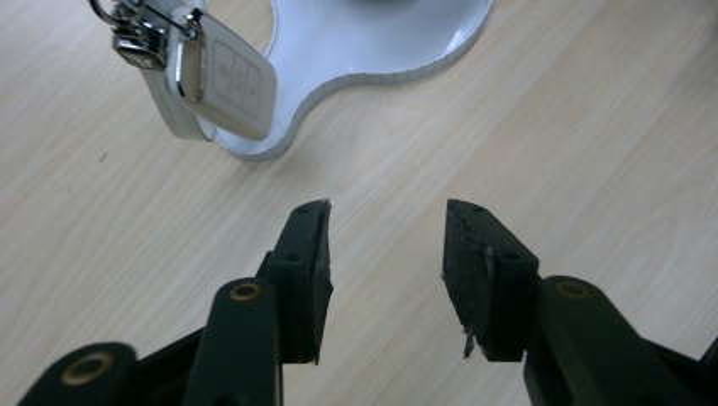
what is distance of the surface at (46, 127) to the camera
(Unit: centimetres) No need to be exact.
approx. 29cm
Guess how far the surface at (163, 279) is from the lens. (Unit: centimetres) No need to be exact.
approx. 26cm
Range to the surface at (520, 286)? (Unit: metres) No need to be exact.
approx. 0.07m
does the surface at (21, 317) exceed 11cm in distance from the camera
yes
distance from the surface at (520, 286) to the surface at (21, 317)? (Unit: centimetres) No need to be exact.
approx. 33cm
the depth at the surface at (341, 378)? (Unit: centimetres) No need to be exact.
approx. 24cm
